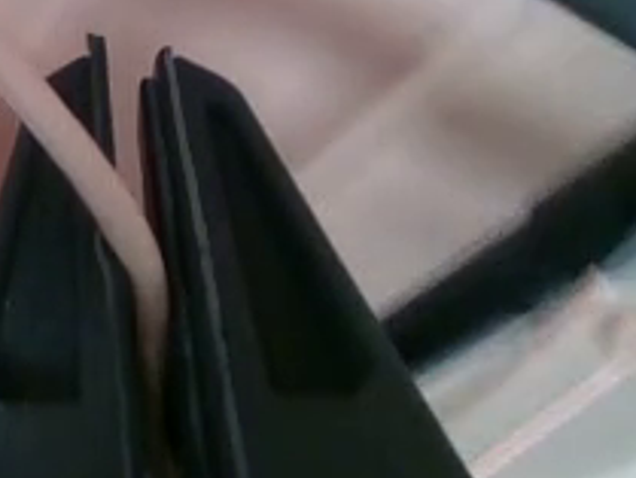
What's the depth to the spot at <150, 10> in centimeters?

47 cm

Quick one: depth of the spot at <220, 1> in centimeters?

46 cm

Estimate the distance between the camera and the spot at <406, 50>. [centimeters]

51 cm

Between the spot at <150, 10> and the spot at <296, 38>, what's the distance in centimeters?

7 cm

